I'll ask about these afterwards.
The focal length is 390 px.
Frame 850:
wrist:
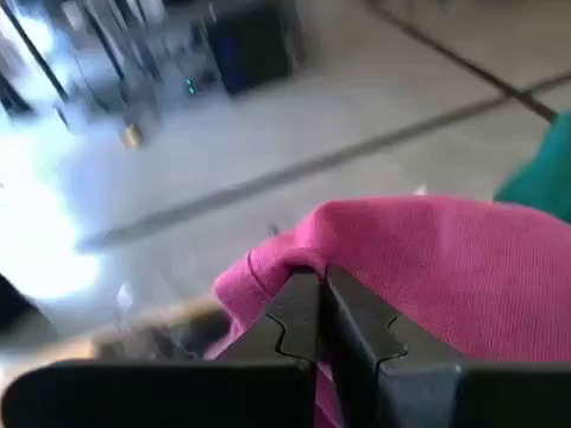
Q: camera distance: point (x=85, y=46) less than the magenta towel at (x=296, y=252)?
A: no
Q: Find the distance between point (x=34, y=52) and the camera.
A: 10.0 ft
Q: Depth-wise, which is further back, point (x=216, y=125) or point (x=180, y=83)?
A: point (x=180, y=83)
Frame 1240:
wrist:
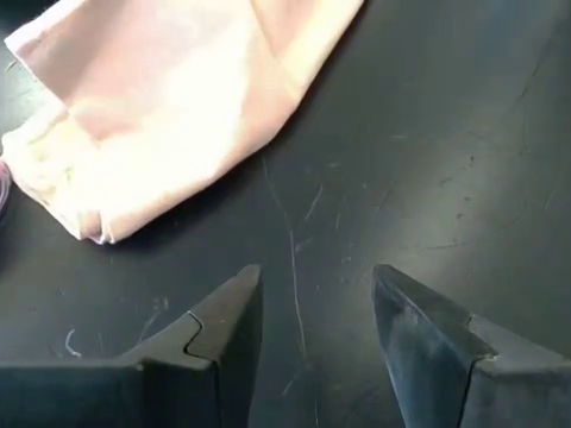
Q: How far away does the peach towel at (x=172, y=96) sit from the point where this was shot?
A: 0.6 ft
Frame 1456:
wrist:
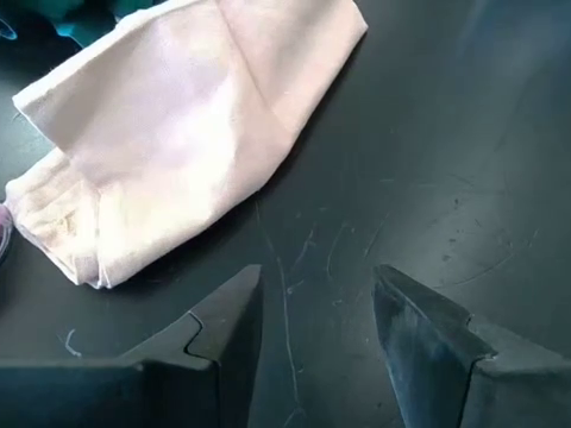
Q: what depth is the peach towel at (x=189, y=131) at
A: 0.7 ft
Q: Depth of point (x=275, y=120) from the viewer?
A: 0.7 ft
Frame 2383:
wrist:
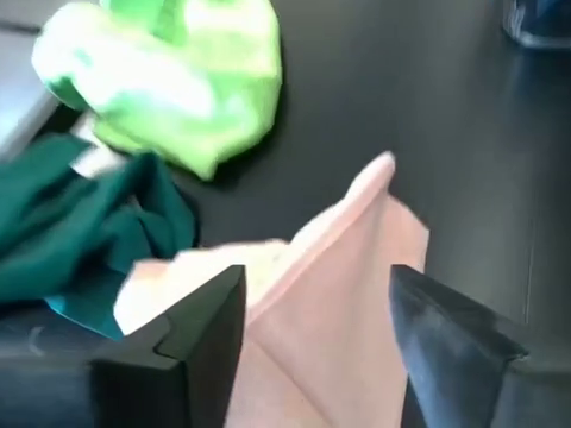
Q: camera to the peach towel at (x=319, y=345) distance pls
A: 0.5 ft
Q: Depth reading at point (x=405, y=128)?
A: 0.8 ft
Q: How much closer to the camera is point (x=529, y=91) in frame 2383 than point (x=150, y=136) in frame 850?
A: 8.0 ft
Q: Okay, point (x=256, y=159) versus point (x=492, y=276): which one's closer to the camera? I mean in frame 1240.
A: point (x=492, y=276)
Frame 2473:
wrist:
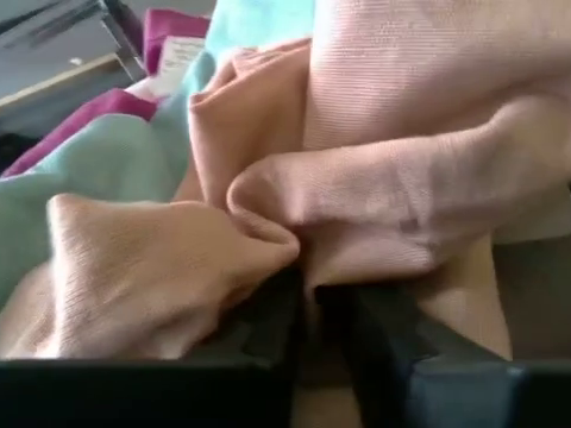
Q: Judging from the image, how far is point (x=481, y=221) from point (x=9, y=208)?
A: 0.4 ft
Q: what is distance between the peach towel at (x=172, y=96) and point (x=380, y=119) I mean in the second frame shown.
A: 0.4 ft
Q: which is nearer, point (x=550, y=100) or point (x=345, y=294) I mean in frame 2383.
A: point (x=345, y=294)
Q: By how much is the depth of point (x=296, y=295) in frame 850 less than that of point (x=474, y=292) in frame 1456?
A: 0.3 ft
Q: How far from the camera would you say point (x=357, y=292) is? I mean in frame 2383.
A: 0.5 ft
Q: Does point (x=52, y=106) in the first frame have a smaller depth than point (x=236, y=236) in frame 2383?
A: no
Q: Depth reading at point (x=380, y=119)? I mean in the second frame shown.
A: 0.7 ft
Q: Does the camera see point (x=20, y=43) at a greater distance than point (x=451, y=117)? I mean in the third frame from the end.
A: yes
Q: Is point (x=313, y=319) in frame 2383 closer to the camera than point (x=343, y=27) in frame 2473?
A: no
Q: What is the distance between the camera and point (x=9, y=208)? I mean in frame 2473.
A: 0.3 ft
